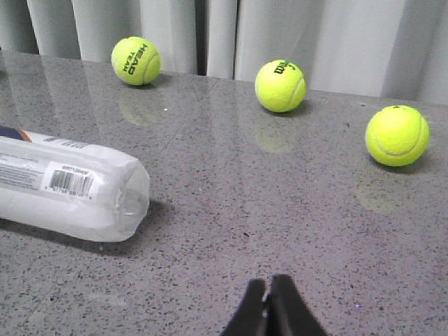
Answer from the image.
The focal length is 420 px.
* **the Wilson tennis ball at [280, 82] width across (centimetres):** 7
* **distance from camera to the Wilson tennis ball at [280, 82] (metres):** 0.54
